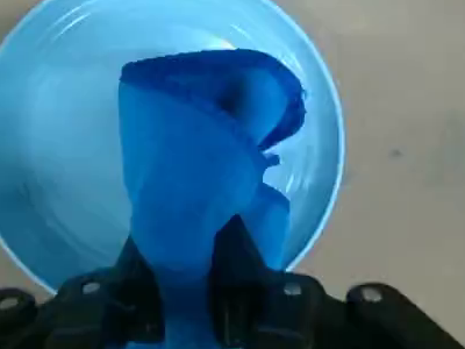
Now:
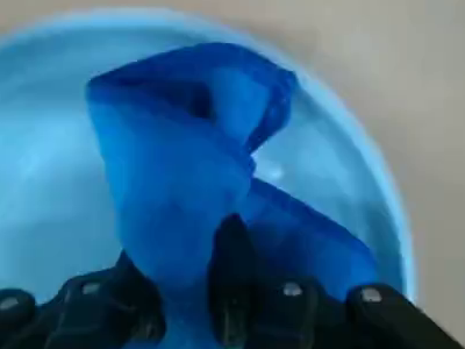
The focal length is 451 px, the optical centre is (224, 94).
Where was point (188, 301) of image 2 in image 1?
moved
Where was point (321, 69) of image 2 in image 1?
[288, 4]
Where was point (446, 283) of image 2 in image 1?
[370, 148]
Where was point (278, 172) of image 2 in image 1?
hidden
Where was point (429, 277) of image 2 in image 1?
[358, 144]
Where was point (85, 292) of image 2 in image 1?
on the gripper
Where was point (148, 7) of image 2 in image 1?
out of view
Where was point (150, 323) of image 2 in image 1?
on the gripper
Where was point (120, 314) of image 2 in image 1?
on the gripper
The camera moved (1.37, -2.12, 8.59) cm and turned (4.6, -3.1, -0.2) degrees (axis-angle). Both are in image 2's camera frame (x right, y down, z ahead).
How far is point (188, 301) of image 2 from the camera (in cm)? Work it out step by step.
Match in image 1: it moved, so can't triangulate
Depth ≈ 11.4 cm
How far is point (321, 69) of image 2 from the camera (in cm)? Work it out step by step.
Match in image 1: (288, 4)
Lens distortion: small
Corrected for the turn = (288, 4) rotated by (-4.6, 3.1, 0.2) degrees = (312, 41)
Parallax in y = 41 − 69 = -28 px
Pixels from centre = 41 − 94 = -53 px
Depth = (focal length × move down − pixels from centre × move ahead) ÷ parallax = (451 × (-2.12) − (-53) × 8.59) ÷ (-28) = (-956.12 − (-455.27)) ÷ (-28) = -500.85 ÷ (-28) = 17.9 cm
